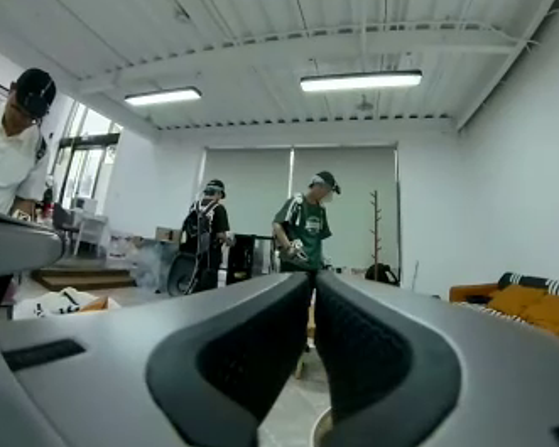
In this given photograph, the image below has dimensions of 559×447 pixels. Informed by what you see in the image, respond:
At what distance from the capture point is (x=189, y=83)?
299.3 centimetres

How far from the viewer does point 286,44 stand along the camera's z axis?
6.544 feet

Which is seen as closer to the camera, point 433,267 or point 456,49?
point 456,49

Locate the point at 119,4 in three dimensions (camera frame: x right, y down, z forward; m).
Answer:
(-1.593, -1.864, 1.621)

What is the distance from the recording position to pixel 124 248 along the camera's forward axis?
425.6 centimetres

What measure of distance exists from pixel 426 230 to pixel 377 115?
72.62 inches

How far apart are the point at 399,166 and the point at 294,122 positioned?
1.821 meters

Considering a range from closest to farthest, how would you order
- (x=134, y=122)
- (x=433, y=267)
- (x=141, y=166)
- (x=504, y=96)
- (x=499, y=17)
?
(x=499, y=17) < (x=504, y=96) < (x=433, y=267) < (x=134, y=122) < (x=141, y=166)

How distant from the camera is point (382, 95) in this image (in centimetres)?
280.3

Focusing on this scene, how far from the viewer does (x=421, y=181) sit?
3.316m

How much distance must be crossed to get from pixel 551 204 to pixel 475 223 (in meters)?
1.525

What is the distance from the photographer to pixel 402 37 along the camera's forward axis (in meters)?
1.633

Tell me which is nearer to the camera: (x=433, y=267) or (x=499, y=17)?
(x=499, y=17)

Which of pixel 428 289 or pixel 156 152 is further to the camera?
pixel 156 152

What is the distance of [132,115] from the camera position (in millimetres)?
4072

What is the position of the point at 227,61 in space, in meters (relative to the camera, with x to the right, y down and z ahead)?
(-0.576, -1.580, 2.207)

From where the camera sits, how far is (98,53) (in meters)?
2.375

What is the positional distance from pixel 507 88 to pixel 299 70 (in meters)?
2.348

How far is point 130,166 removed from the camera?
5015mm

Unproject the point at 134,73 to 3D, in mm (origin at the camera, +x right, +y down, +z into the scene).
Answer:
(-1860, -1707, 2600)

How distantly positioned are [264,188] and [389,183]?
203.2 cm

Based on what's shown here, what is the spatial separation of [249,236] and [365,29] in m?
2.862

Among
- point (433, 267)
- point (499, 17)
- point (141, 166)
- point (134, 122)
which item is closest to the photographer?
point (499, 17)
